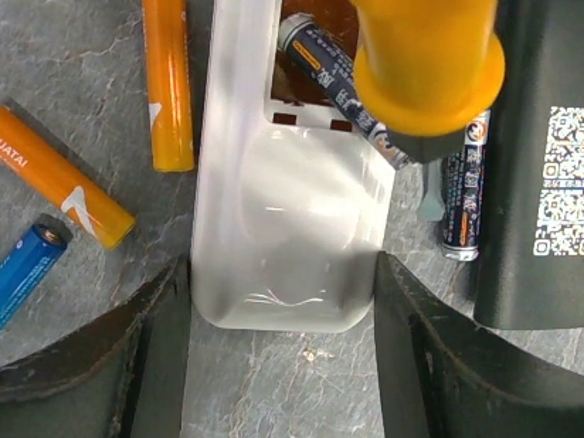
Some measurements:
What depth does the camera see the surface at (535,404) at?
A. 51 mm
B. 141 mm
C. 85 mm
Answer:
A
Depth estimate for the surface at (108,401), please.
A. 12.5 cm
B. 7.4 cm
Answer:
B
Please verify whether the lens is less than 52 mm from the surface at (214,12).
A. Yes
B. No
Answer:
B
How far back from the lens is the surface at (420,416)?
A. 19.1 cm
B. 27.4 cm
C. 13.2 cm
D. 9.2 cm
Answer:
D
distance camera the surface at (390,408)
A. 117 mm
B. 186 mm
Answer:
A
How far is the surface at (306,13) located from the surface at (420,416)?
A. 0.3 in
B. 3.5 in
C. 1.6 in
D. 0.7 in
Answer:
B
